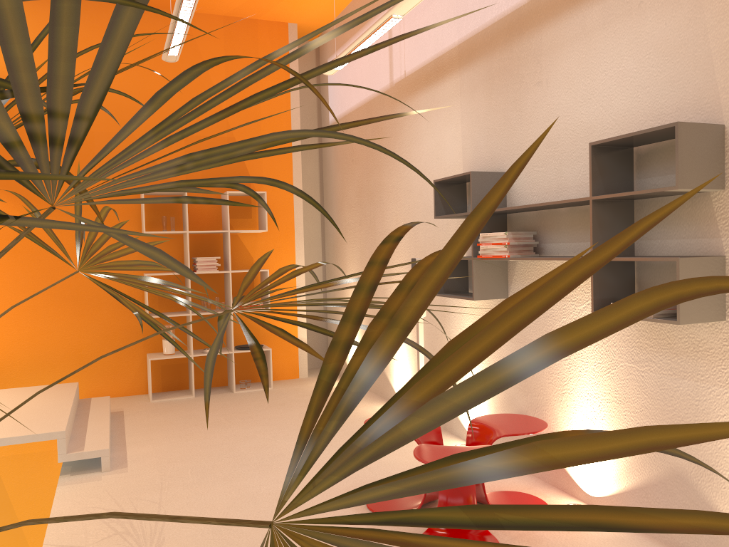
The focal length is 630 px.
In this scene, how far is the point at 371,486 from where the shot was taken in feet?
2.17

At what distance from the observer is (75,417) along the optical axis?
16.1ft

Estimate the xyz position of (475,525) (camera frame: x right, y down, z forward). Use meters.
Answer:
(0.11, 0.25, 0.62)

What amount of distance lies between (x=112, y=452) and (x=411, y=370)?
2381 millimetres

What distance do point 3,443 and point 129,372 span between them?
2.43 m

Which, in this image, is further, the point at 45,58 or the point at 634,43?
the point at 45,58

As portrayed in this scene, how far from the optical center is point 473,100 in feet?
14.0

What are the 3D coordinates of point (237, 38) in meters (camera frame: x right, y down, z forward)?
(-1.33, -2.45, 6.59)

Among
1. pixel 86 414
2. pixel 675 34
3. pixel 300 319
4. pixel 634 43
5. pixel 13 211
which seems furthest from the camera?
pixel 300 319

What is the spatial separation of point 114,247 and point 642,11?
251 cm

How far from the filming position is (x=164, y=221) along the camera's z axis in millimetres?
6143

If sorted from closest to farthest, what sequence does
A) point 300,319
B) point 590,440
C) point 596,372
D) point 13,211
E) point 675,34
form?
point 590,440
point 675,34
point 596,372
point 13,211
point 300,319

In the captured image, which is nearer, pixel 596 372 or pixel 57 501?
pixel 596 372

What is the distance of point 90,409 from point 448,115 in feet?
12.0

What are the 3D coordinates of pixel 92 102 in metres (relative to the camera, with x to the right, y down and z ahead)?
(-0.33, -0.21, 0.76)

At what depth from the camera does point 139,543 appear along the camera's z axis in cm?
304

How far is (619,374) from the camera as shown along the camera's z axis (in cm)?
311

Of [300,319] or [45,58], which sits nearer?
[45,58]

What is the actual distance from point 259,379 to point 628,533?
445cm

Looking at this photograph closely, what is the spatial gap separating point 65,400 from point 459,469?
4884mm

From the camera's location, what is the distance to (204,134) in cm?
649

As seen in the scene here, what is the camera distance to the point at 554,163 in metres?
3.51

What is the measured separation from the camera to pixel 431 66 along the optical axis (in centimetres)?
477
